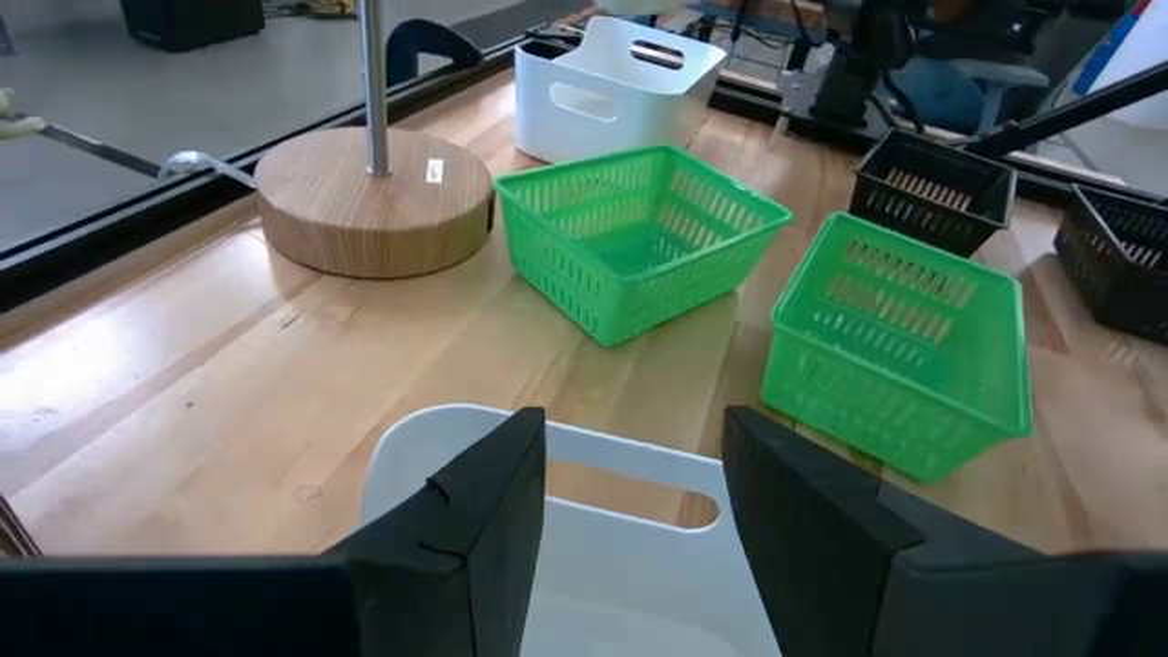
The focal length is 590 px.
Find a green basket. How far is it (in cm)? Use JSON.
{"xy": [639, 230], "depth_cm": 43.2}
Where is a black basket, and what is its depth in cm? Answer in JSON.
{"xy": [935, 203], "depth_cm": 43.7}
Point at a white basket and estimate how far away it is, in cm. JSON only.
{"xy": [646, 592], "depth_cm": 20.8}
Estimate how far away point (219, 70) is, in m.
2.841
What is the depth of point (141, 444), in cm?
23.7
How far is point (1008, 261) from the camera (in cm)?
49.9
